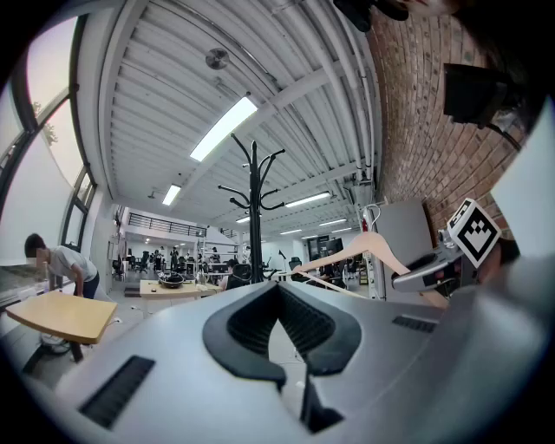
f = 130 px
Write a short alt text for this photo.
Fisheye gripper view of a busy workshop
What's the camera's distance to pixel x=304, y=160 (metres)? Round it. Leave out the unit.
2.4
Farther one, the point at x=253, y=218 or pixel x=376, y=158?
pixel x=376, y=158
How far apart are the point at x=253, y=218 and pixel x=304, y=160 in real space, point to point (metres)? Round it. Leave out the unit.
2.3
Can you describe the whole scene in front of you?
I see a large indoor space with a white ribbed ceiling, bright strip lights and a brick wall on the right. A black coat stand rises in the middle, with a wooden hanger nearby, and a person leans over near a wooden-topped table on the left. My gripper's black fingers are at the bottom of the view.
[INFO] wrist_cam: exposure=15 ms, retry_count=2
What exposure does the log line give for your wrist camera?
The log line gives an exposure of 15 ms.
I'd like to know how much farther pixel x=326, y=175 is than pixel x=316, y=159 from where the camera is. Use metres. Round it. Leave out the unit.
0.4
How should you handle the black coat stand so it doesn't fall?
Grip the central pole and keep it upright
